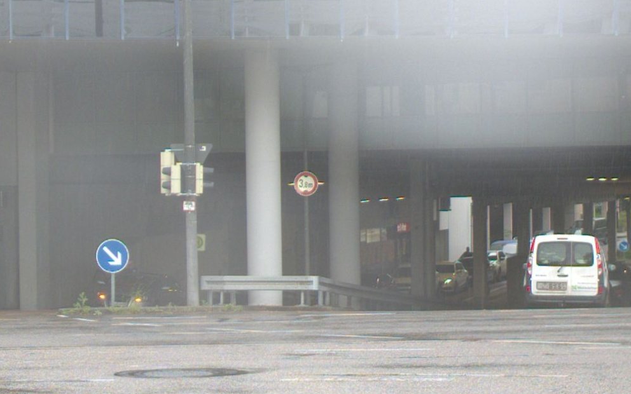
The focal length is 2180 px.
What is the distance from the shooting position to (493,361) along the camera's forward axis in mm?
20948

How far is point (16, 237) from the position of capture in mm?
58714

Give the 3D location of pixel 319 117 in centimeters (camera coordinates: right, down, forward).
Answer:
(11, -212, 5882)

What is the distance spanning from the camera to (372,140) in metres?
57.7

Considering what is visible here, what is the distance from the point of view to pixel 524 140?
188ft

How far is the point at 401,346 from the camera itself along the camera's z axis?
2381 cm

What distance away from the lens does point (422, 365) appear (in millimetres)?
20269

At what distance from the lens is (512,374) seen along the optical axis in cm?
1919

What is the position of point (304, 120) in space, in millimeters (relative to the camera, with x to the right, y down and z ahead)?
(-293, -2057, 58900)

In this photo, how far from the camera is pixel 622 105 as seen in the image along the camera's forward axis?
5671 cm

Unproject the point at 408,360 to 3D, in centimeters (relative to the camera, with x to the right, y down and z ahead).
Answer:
(90, 157, 2118)

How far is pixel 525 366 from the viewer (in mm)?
20073
